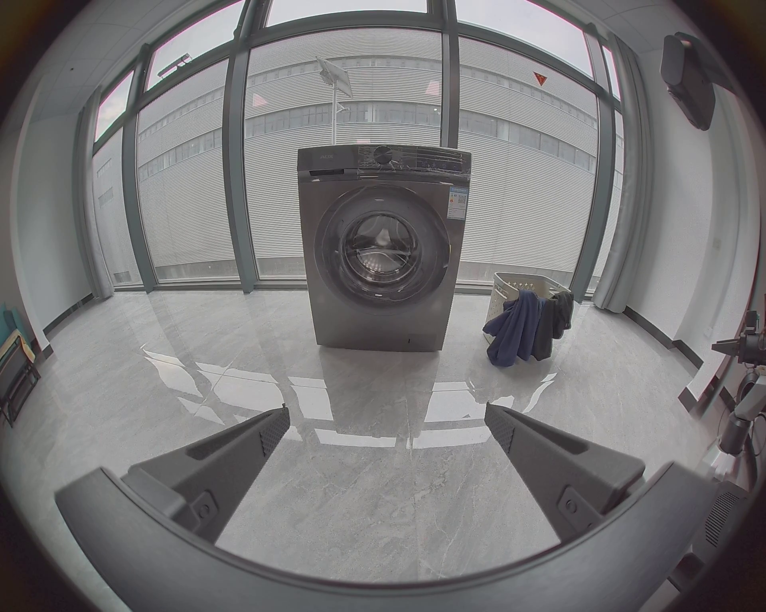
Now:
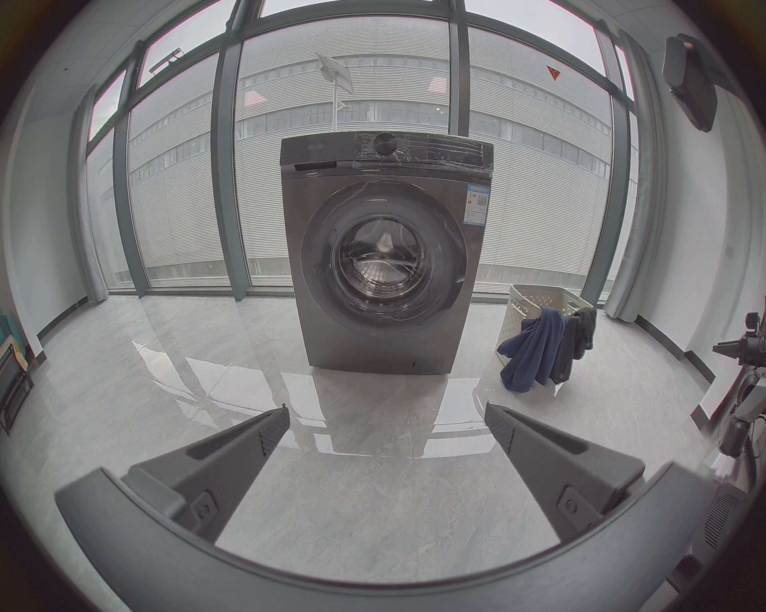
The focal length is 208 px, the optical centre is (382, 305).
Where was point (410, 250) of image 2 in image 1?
[404, 242]
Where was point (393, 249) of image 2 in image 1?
[390, 242]
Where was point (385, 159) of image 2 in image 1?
[382, 167]
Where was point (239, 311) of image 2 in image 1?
[246, 303]
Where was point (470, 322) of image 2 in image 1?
[459, 307]
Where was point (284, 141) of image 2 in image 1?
[300, 151]
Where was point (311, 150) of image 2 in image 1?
[323, 159]
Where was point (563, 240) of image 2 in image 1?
[549, 235]
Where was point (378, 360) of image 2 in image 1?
[378, 338]
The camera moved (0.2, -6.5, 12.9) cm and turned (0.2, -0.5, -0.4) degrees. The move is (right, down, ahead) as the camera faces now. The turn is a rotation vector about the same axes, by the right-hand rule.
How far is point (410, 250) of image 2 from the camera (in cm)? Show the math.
Match in image 1: (404, 242)
Lens distortion: small
Without the rotation = (404, 242) rotated by (-0.2, 0.5, 0.4) degrees = (406, 243)
Parallax in y = 243 - 250 = -7 px, too small to triangulate
Estimated depth ~ 59.2 cm
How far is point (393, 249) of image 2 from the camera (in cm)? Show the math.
Match in image 1: (390, 242)
Lens distortion: small
Without the rotation = (390, 242) rotated by (-0.2, 0.5, 0.4) degrees = (392, 243)
Parallax in y = 243 - 249 = -6 px, too small to triangulate
Estimated depth ~ 59.7 cm
